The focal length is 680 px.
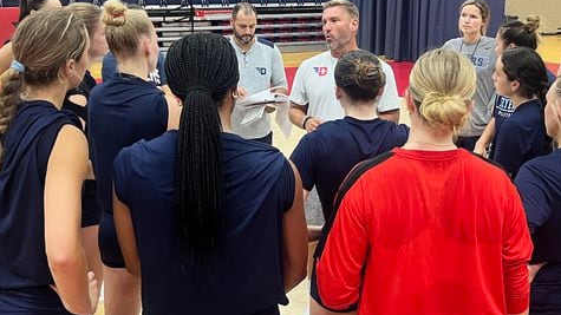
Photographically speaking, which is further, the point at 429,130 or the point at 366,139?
the point at 366,139

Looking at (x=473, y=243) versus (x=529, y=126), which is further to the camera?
(x=529, y=126)

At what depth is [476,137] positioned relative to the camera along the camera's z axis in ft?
14.2

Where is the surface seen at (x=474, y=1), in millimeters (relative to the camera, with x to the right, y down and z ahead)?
(1281, -1032, 4511)

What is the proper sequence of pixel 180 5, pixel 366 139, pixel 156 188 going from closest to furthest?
pixel 156 188
pixel 366 139
pixel 180 5

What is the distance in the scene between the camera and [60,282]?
1.71m

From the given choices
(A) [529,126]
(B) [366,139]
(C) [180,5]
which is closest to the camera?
(B) [366,139]

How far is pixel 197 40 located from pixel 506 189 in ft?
2.84

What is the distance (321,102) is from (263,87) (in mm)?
848

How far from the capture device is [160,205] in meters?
1.68

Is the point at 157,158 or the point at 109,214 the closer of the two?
the point at 157,158

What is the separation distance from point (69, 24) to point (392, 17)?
11.5 m

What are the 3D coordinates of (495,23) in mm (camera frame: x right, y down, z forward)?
(3119, -1954, 9897)

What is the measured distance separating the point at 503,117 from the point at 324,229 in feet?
5.15

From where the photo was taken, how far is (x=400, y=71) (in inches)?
516

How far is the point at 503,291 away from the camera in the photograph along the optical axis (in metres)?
1.76

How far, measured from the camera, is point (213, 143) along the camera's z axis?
164cm

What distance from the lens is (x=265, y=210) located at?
67.6 inches

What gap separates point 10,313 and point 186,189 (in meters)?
0.61

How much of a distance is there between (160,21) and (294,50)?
3.57m

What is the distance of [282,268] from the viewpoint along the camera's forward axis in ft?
6.13

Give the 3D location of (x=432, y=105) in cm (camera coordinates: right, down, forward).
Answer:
(37, -13, 167)

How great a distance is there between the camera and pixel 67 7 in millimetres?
2193
